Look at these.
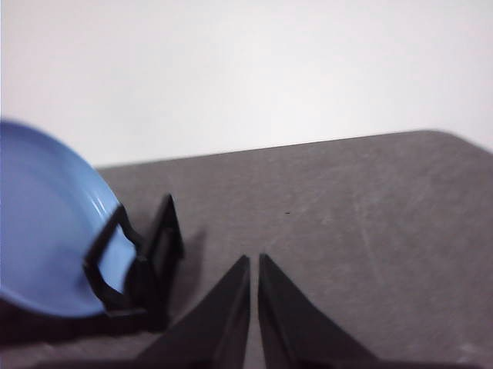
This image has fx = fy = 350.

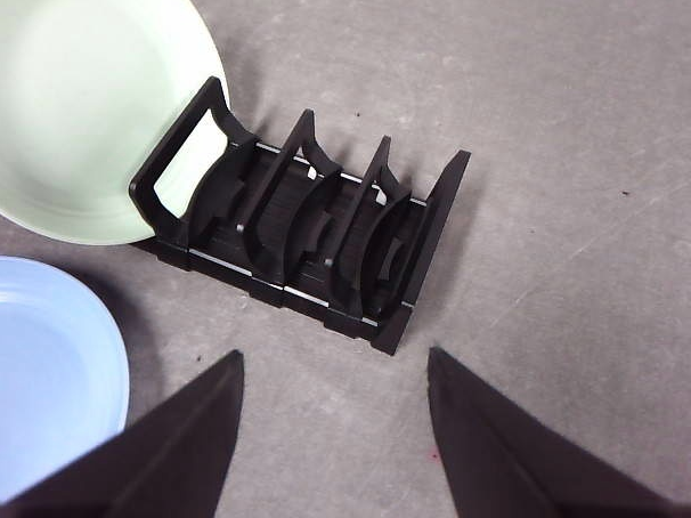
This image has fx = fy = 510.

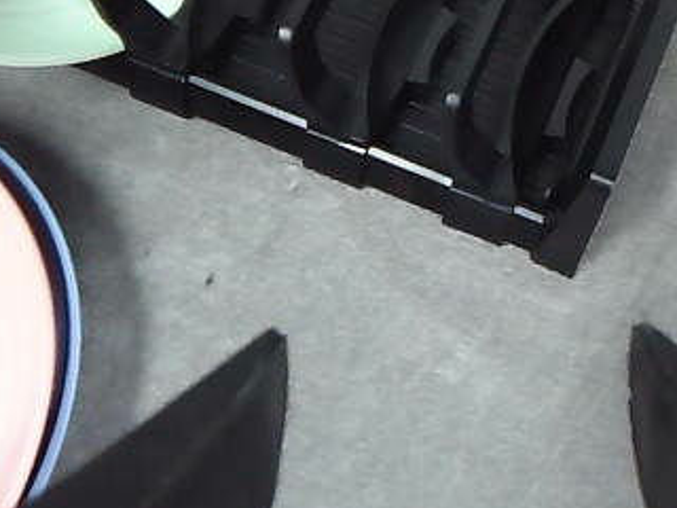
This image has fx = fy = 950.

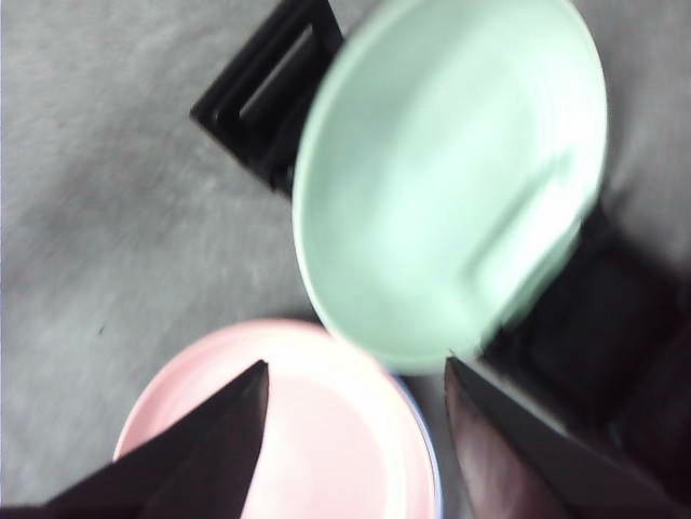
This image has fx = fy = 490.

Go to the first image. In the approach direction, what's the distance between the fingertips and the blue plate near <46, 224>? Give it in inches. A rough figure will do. 8 inches.
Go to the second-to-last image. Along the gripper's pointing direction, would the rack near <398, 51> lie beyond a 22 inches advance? No.
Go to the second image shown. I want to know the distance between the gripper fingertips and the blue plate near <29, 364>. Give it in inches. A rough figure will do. 11 inches.
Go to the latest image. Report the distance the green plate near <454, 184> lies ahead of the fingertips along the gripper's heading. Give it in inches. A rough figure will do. 6 inches.
